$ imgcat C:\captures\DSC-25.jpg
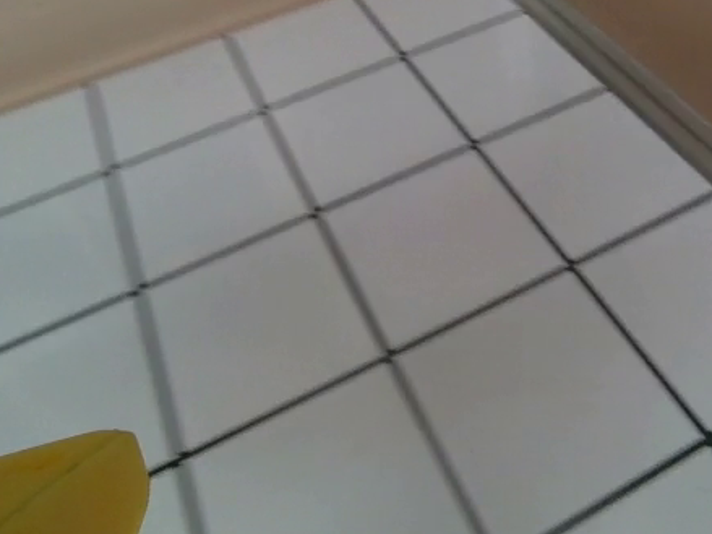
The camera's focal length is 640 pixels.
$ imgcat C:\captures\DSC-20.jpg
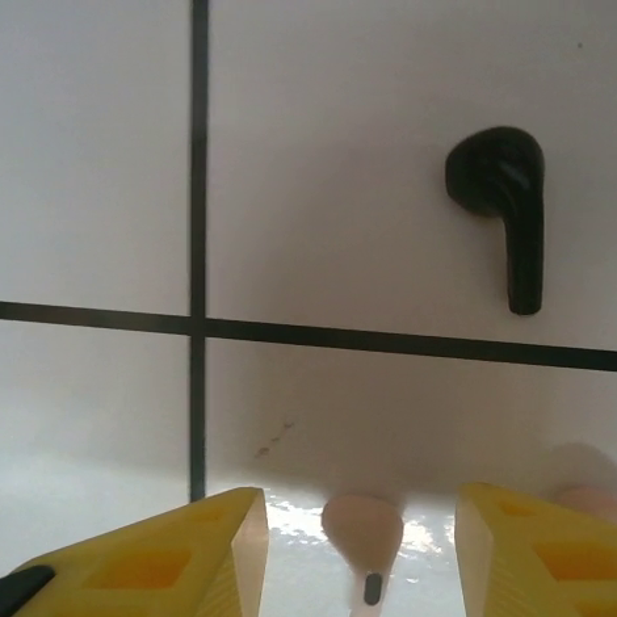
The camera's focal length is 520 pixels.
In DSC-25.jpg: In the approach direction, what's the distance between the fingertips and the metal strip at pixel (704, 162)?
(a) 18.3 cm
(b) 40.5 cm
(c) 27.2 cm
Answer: (c)
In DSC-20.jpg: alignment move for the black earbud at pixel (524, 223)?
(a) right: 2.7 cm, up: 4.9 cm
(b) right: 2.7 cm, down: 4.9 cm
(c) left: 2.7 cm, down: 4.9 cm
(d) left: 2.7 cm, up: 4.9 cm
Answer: (a)
